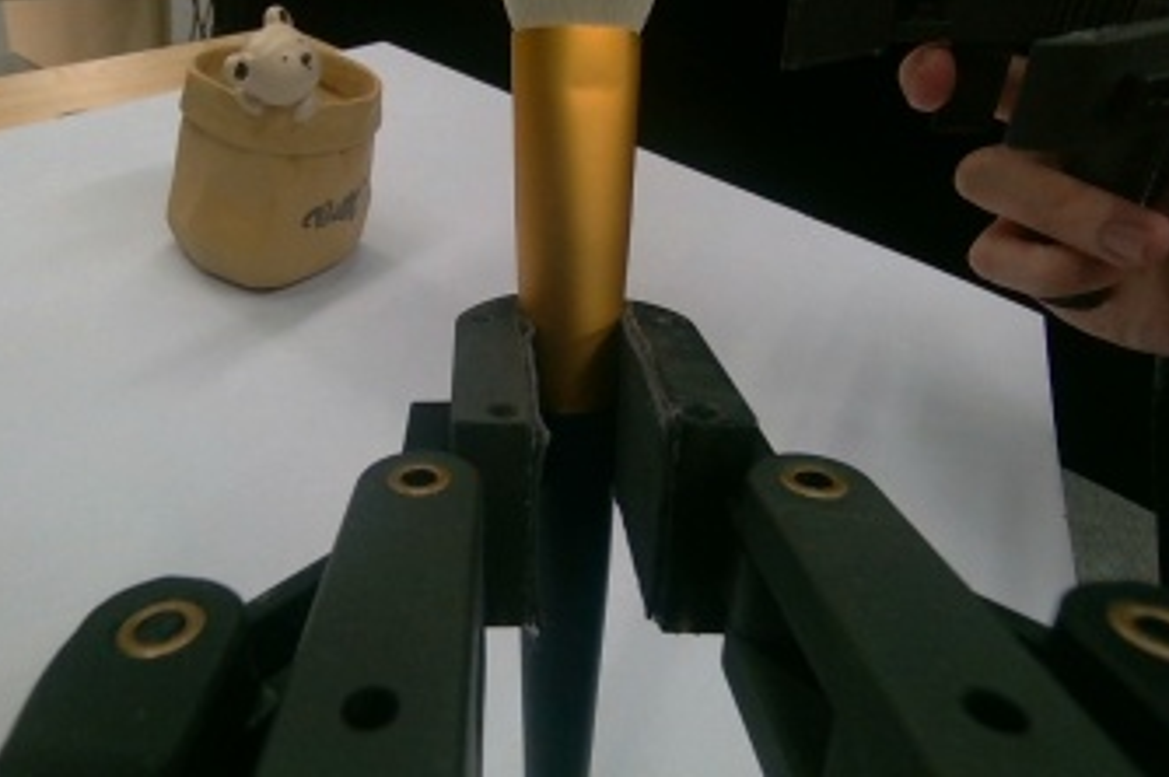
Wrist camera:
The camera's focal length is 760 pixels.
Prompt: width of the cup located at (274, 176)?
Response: 7.3 centimetres

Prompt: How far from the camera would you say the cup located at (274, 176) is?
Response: 28.4 centimetres

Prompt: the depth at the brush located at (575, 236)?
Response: 8.4 centimetres

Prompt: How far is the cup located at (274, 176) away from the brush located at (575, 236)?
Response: 22.6 centimetres

